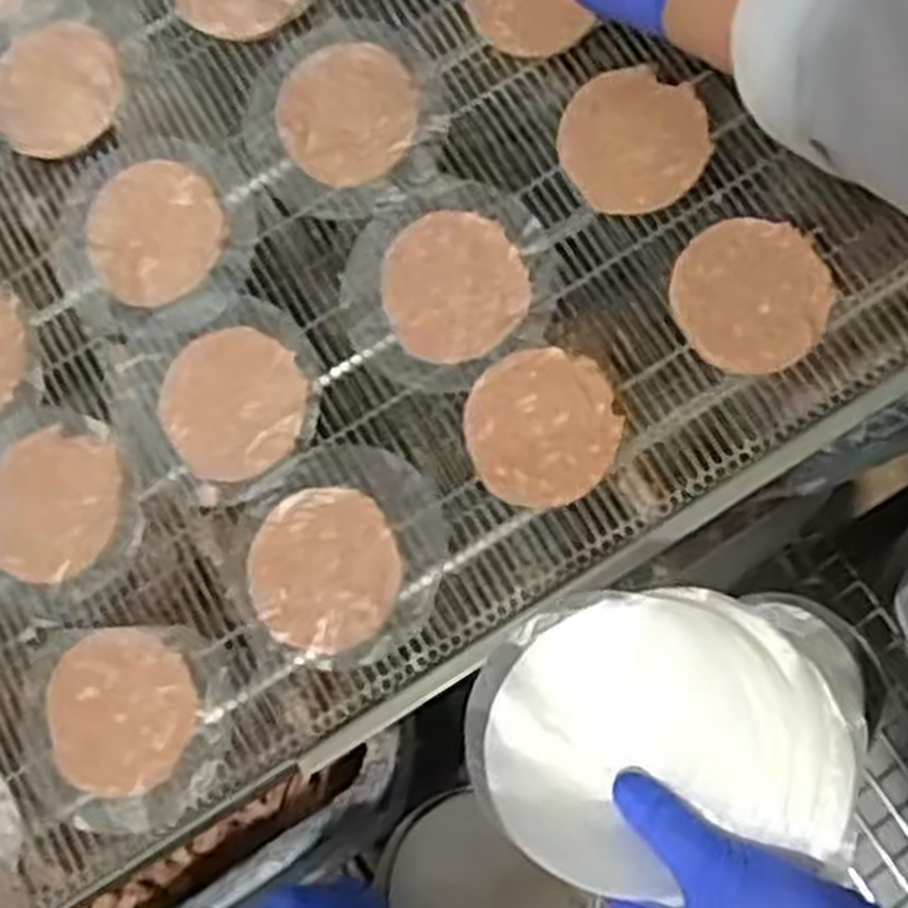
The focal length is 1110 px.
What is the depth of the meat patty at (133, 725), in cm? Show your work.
Edges: (123, 627), (123, 801)
Actual size ~ 9.4 cm
Apparent size = 801 - 627 = 174 px
Distance = focal length * actual size / apparent size = 1110 * 9.4 / 174 = 60.0 cm
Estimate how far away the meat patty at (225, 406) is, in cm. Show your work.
Edges: (234, 324), (234, 490)
Actual size ~ 9.4 cm
Apparent size = 490 - 324 = 166 px
Distance = focal length * actual size / apparent size = 1110 * 9.4 / 166 = 62.9 cm
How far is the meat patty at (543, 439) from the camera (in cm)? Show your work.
Edges: (543, 345), (543, 513)
Actual size ~ 9.2 cm
Apparent size = 513 - 345 = 168 px
Distance = focal length * actual size / apparent size = 1110 * 9.2 / 168 = 60.8 cm
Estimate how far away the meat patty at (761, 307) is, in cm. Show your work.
Edges: (666, 297), (836, 297)
Actual size ~ 9.3 cm
Apparent size = 836 - 666 = 170 px
Distance = focal length * actual size / apparent size = 1110 * 9.3 / 170 = 60.7 cm
